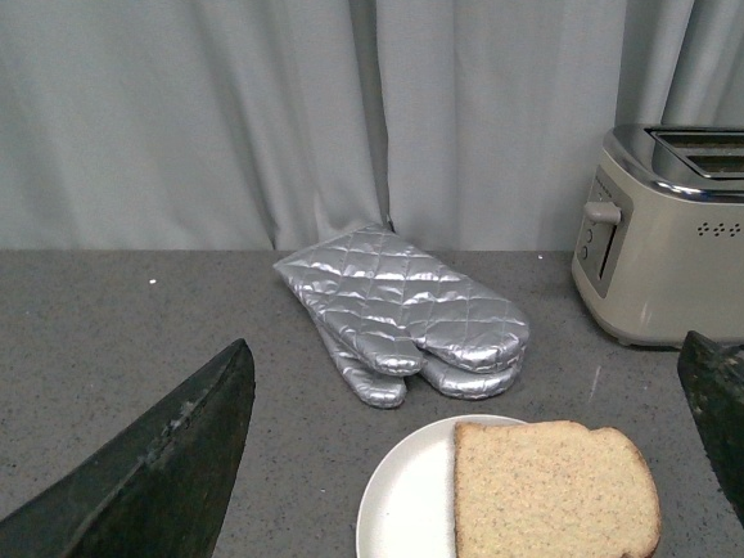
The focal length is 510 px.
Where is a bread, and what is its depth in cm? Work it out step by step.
Position in the image: (544, 490)
Endpoints: (455, 489), (654, 489)
Size in pixels = 654 - 455 = 199 px
Actual size ≈ 14.1 cm
Distance from the camera = focal length * actual size / size in pixels = 510 * 14.1 / 199 = 36.1 cm
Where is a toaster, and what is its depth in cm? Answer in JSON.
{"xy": [700, 237], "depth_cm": 43.3}
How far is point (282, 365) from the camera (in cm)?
49.4
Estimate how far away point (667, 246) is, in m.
0.444
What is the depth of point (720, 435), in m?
0.086
